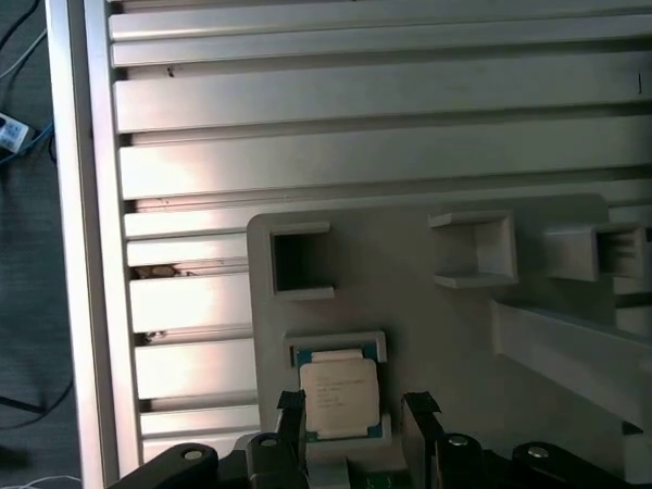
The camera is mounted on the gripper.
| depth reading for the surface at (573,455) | 0.10 meters |
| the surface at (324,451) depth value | 0.25 meters |
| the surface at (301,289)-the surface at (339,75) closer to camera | The surface at (301,289) |
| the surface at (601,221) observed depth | 0.26 meters |
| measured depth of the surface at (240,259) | 0.26 meters |
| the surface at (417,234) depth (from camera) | 0.25 meters |
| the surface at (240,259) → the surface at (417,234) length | 0.11 meters |
